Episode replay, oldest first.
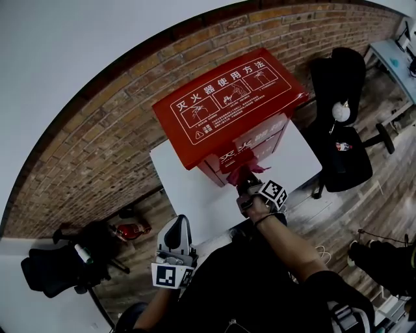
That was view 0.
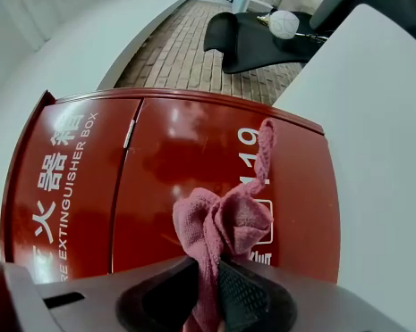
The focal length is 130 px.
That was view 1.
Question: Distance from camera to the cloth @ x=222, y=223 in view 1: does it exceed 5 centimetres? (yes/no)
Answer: yes

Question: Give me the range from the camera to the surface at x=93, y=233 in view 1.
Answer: 9.6 centimetres

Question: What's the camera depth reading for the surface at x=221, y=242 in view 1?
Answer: 9.2 centimetres

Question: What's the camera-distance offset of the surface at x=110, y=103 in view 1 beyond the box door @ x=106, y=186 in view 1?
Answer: 3.6 centimetres

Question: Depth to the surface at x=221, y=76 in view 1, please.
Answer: 75.0 centimetres

